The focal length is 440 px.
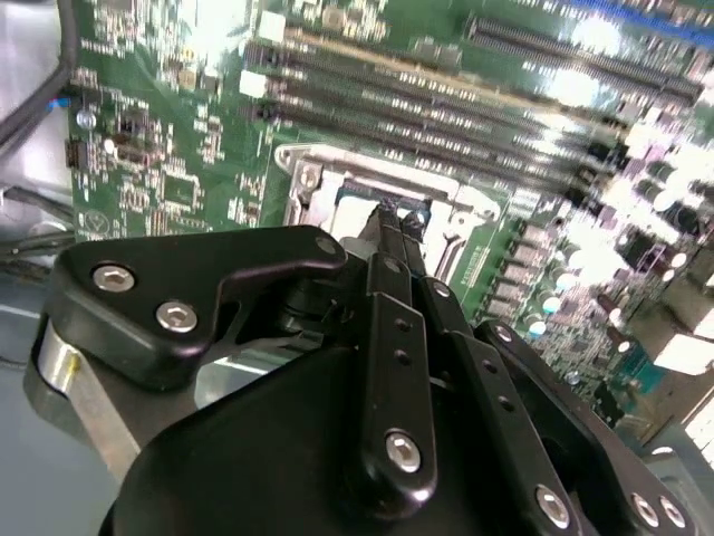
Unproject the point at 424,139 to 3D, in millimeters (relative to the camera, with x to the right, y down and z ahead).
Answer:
(29, -52, 183)

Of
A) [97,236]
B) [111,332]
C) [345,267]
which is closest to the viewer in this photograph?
[111,332]

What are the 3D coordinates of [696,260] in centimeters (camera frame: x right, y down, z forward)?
(15.7, -0.2, 20.2)

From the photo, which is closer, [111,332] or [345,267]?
[111,332]

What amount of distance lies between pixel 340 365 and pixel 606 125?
156 millimetres

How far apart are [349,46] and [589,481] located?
15.9 centimetres

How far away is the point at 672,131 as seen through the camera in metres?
0.18

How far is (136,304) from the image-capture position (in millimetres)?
70

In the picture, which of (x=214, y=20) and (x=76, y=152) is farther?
(x=76, y=152)

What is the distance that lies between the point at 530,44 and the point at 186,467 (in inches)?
6.66

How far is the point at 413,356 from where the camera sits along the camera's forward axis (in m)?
0.08

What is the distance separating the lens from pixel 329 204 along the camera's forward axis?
196 mm

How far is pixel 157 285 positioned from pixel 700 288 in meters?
0.22

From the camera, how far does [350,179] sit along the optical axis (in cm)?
19.1

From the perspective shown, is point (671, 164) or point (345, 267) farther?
point (671, 164)

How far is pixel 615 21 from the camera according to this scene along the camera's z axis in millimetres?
159

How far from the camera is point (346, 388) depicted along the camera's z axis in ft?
0.26

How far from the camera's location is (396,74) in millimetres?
172

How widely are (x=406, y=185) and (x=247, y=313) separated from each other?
115mm

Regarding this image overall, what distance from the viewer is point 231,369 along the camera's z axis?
244 millimetres

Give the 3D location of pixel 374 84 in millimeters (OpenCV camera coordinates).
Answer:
(8, -71, 174)

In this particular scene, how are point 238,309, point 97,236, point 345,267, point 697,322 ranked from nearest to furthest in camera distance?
point 238,309 → point 345,267 → point 697,322 → point 97,236

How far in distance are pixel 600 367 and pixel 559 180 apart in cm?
11.5
